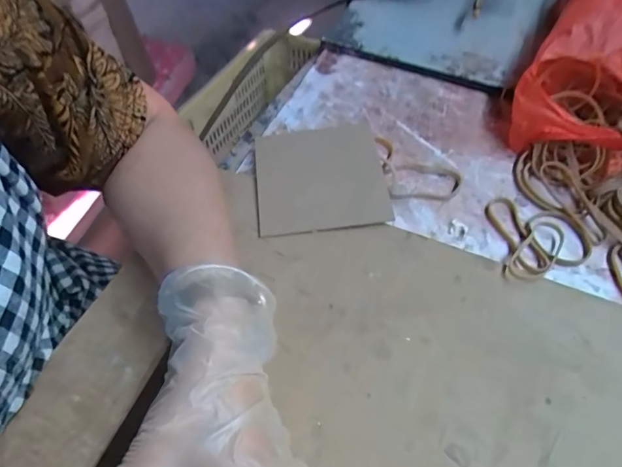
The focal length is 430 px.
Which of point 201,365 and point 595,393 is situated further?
point 595,393

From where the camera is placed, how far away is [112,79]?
11.03 inches

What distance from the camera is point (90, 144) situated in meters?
0.275

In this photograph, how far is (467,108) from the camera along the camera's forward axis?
0.431 meters

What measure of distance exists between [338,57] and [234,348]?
1.176ft

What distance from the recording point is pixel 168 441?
19.1 cm

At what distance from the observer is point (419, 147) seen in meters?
0.391

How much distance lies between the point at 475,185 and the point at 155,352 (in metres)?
0.288

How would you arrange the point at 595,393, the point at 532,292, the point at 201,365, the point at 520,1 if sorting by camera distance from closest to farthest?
1. the point at 201,365
2. the point at 595,393
3. the point at 532,292
4. the point at 520,1

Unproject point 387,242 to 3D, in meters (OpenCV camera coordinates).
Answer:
(0.059, 0.007, 0.331)

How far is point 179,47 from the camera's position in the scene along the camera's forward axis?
151.3 centimetres

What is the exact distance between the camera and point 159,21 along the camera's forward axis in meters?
1.677

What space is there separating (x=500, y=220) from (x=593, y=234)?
70 millimetres

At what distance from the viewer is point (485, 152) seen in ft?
1.294

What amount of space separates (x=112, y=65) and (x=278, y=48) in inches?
37.07

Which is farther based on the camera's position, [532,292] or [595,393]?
[532,292]

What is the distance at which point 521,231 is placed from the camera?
343 mm

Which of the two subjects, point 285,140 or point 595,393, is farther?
point 285,140

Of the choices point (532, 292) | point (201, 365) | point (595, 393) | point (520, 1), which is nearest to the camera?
point (201, 365)

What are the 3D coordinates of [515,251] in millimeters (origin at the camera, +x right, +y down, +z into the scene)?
(155, 14, 326)

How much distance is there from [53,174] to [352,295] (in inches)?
8.49

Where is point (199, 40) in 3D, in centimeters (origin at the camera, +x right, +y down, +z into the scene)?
(-42.0, -72.8, 161.4)

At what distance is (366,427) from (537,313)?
0.468 ft
